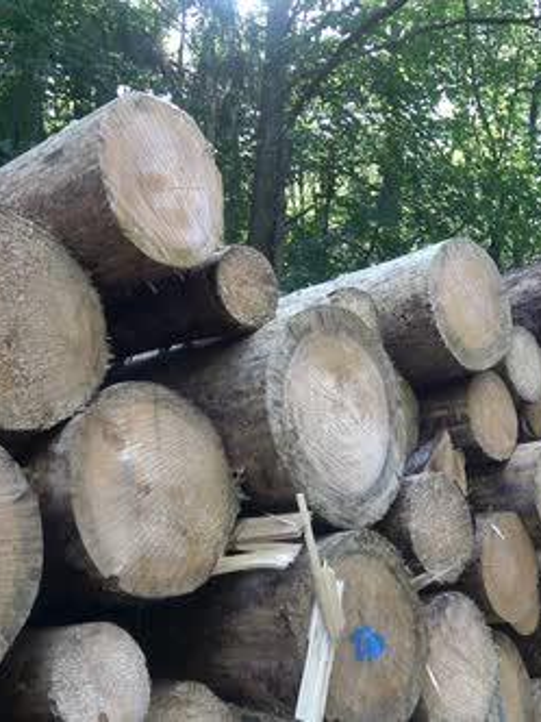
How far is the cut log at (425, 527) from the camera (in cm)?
324.4
